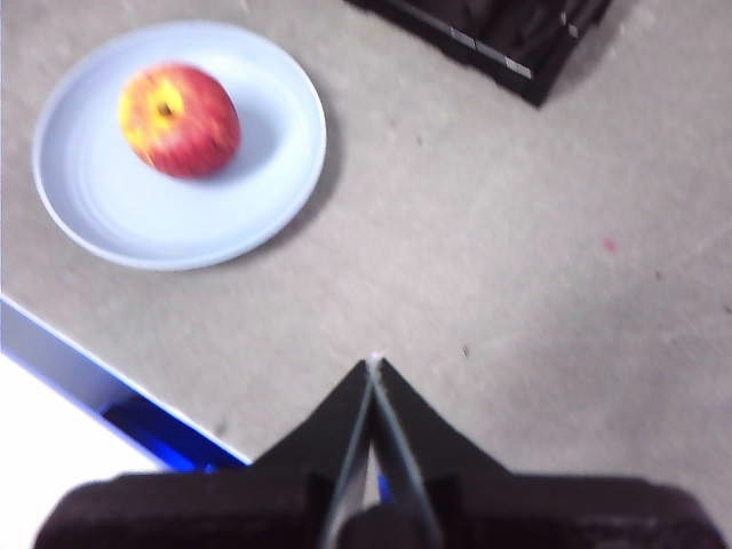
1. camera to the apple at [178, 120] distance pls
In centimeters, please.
~30.7 cm
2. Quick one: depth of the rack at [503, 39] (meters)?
~0.407 m
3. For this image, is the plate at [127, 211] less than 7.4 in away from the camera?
Nope
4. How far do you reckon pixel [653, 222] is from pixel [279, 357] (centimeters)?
~28.5 cm
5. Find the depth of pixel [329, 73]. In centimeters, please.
~41.8 cm
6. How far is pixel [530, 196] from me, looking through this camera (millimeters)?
~384 mm
